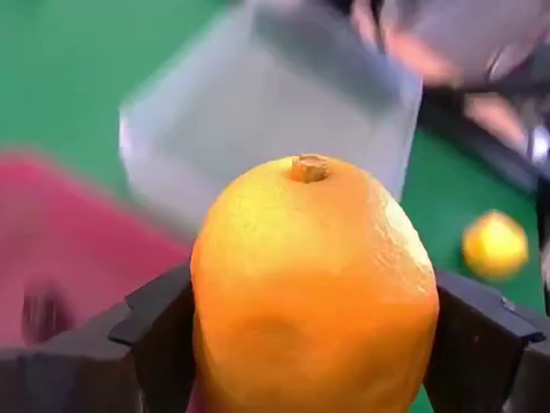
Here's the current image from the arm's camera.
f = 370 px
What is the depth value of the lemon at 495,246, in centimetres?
34.2 centimetres.
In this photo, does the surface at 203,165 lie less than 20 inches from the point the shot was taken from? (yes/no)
Yes.
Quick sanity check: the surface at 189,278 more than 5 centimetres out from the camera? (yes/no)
Yes.
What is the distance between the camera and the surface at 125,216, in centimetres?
19.3 centimetres.
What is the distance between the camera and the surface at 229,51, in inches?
14.2 inches.
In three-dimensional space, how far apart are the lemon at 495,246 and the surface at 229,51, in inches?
12.2 inches.
